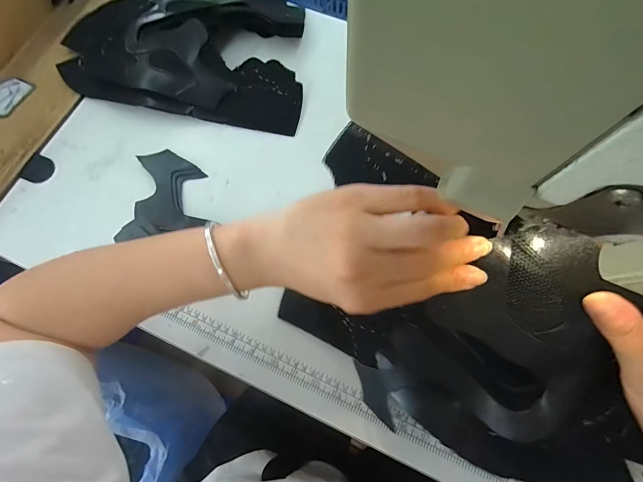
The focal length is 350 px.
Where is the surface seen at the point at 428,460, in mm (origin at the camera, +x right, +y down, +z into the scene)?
(113, 233, 354)

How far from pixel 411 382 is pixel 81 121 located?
22.92 inches

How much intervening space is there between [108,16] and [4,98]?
0.670 ft

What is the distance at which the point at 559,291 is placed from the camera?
228mm

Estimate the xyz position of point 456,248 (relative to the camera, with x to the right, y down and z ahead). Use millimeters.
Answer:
(83, 6, 214)

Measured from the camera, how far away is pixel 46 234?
464 mm

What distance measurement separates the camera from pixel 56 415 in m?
0.211

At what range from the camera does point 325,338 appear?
1.284ft

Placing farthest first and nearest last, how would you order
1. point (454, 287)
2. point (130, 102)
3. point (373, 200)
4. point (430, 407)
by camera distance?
point (130, 102) > point (430, 407) > point (454, 287) > point (373, 200)

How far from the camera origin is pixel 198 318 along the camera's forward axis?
0.408m

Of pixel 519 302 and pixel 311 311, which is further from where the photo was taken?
pixel 311 311

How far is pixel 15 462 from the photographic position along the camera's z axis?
0.585ft

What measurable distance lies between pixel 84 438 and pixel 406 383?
26.0 cm

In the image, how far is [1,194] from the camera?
18.93 inches

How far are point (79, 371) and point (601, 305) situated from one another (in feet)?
1.161

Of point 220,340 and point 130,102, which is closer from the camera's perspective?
point 220,340

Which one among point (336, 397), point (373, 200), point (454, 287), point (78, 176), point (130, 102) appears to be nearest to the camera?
point (373, 200)

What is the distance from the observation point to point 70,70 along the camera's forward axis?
544 millimetres

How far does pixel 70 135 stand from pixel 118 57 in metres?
0.136

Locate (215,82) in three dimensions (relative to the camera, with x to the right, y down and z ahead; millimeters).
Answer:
(-147, -218, 493)

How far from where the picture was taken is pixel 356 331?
36.7 centimetres

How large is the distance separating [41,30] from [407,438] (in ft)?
2.764

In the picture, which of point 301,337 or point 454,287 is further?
point 301,337
